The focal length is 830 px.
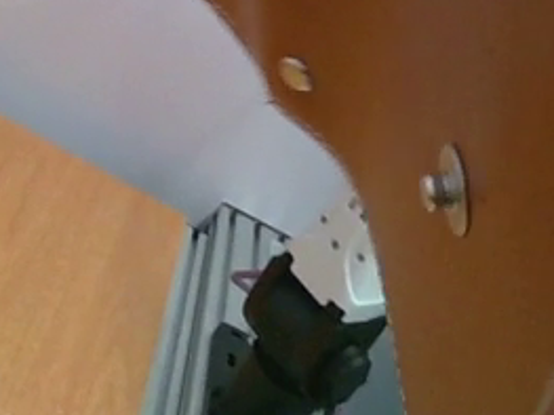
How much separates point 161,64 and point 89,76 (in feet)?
0.254

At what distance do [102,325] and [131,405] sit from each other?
7.5cm

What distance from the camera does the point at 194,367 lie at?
674 mm

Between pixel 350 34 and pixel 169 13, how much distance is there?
71.9 cm

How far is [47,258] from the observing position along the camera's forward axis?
67.2 centimetres

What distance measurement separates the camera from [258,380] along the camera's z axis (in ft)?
1.989

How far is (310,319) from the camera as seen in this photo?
1.820ft

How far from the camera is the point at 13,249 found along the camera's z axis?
2.150ft

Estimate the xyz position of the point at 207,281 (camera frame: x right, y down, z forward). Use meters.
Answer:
(-0.065, 0.067, 0.775)

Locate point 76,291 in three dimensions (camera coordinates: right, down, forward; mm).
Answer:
(-160, 68, 660)

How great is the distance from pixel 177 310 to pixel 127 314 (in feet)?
0.183

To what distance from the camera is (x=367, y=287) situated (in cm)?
54.2

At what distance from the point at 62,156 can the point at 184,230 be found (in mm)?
143

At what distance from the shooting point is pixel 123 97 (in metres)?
0.849

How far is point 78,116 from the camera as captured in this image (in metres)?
0.859

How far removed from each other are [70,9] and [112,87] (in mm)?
93

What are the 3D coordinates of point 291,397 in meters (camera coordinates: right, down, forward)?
(0.008, 0.127, 0.594)

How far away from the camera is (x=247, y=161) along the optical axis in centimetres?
88.9
